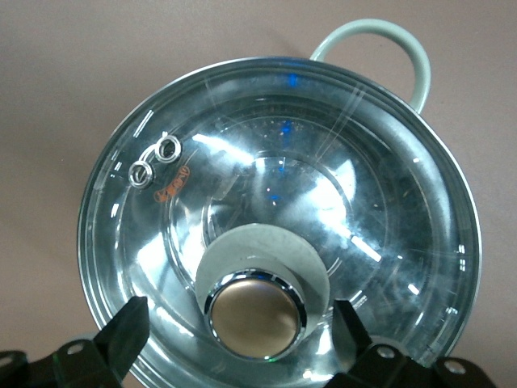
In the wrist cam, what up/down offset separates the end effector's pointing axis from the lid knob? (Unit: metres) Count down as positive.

-0.017

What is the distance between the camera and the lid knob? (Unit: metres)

0.129

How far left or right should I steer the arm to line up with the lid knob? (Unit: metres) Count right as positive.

0.008

